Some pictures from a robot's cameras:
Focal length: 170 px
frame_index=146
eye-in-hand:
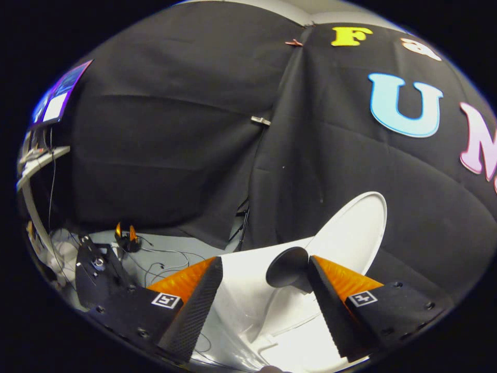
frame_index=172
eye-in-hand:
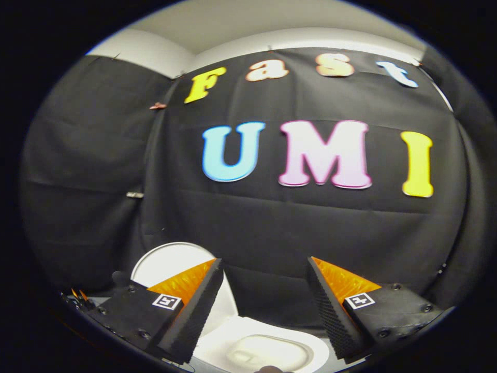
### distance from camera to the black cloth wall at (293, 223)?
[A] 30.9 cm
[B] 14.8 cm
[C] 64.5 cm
C

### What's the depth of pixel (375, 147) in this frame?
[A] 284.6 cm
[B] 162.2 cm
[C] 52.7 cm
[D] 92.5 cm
C

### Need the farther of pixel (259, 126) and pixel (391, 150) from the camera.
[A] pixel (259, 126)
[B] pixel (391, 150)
A

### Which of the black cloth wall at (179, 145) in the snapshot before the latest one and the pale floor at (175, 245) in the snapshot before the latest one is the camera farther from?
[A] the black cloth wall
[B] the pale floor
B

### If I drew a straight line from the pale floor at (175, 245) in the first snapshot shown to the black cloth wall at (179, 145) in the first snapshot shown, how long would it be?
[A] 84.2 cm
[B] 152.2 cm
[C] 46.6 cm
A

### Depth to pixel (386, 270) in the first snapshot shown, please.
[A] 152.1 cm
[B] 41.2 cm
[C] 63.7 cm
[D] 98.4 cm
B

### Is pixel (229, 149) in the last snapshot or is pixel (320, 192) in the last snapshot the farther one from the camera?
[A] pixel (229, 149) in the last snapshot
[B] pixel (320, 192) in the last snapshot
A

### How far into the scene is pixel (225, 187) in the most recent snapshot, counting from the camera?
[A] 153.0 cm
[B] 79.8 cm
B

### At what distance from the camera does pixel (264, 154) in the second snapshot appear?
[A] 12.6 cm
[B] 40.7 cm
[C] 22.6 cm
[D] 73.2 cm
D

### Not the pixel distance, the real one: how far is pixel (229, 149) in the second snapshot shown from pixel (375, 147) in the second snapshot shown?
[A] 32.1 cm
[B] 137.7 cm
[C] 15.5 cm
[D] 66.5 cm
D

